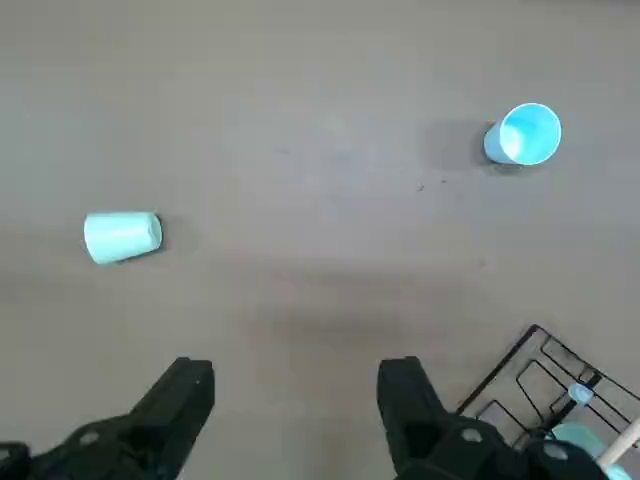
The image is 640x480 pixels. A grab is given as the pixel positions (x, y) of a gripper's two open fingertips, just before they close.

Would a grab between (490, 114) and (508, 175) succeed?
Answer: No

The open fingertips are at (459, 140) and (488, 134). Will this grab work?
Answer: No

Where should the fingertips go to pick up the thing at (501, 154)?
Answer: [[481, 152], [510, 145]]

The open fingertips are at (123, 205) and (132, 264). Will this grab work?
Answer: Yes

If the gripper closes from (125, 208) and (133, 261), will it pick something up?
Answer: Yes

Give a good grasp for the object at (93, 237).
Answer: [[117, 205], [127, 264]]

